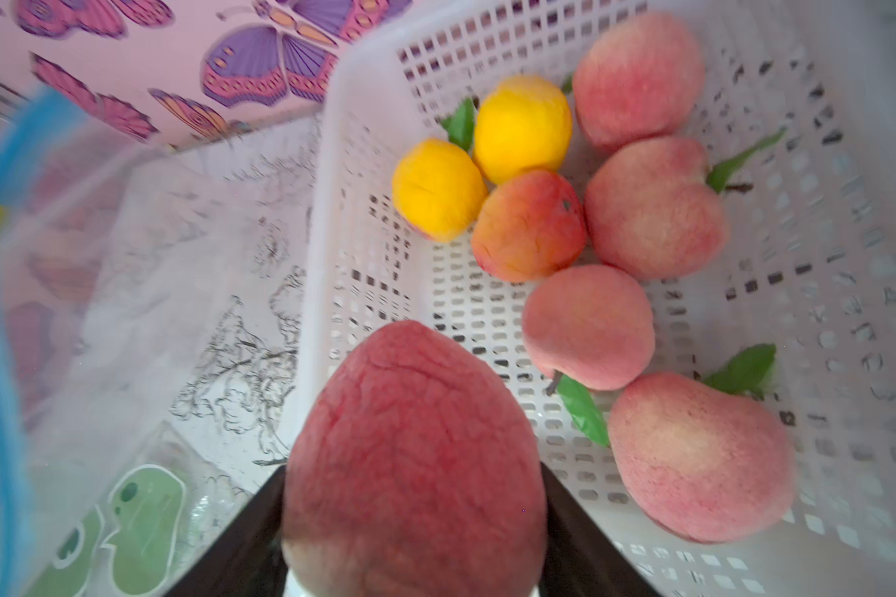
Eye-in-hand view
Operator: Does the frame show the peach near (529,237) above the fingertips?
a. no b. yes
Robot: b
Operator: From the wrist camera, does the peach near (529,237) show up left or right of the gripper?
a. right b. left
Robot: a
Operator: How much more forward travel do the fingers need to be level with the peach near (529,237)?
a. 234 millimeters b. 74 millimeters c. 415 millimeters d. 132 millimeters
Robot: d
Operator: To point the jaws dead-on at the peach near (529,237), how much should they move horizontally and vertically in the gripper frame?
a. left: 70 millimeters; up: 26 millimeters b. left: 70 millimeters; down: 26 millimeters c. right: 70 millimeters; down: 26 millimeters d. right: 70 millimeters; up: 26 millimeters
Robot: d
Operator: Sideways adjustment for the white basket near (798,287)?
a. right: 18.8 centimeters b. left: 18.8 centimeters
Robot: a
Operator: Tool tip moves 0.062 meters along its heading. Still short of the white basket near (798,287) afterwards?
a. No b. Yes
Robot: b
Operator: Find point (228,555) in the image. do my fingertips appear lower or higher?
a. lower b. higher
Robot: b
